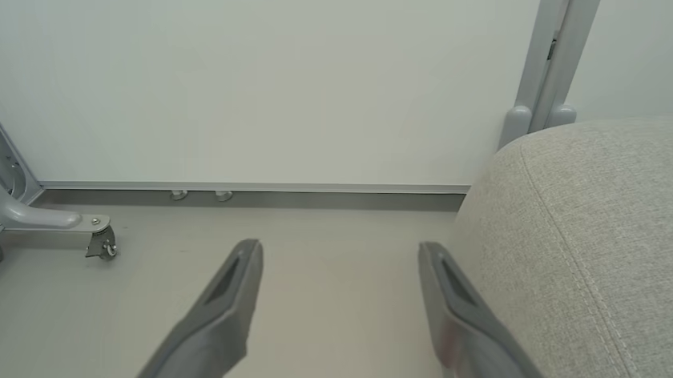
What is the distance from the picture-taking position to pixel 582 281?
263mm

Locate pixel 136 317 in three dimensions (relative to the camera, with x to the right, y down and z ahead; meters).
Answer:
(-0.336, 0.213, 0.639)

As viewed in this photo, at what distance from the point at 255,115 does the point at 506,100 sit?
405 mm

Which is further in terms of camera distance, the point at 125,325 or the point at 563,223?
the point at 125,325

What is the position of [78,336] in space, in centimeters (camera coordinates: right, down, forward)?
(-42.0, 23.7, 60.7)

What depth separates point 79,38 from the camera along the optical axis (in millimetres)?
657

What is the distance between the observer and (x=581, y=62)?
59.8 cm

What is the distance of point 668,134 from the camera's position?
35.6 cm

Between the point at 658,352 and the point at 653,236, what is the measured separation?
8.7 cm

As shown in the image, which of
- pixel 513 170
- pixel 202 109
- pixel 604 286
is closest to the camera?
pixel 604 286

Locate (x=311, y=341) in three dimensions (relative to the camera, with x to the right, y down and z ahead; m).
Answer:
(-0.040, 0.235, 0.594)

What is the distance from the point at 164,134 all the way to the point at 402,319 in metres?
0.531

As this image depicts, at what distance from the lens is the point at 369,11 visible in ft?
1.984

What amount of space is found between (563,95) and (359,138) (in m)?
0.313

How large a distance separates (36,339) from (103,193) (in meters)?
0.381

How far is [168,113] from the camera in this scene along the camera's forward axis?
0.720 m

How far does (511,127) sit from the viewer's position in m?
0.663

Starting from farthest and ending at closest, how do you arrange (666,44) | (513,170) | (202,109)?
(202,109) → (666,44) → (513,170)

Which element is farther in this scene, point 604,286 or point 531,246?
point 531,246

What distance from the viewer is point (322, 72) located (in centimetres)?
65.9

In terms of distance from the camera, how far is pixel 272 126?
28.29 inches

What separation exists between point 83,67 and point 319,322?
22.51 inches

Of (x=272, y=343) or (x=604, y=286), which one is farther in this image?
(x=272, y=343)
